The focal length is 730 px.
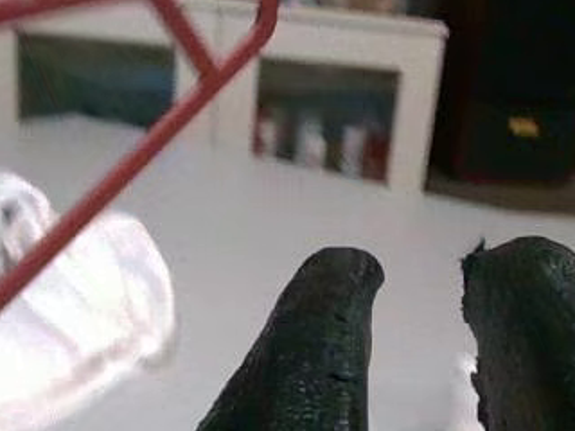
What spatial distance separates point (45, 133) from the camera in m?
0.944

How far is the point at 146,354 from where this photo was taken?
428mm

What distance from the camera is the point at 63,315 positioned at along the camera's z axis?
426 millimetres

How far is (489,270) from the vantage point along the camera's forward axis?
0.301 feet

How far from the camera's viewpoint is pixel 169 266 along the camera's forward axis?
0.569 m

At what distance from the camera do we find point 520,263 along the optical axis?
0.086 meters

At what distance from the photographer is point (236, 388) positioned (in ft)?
0.235

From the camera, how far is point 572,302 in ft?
0.250

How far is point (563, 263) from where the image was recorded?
0.084 metres
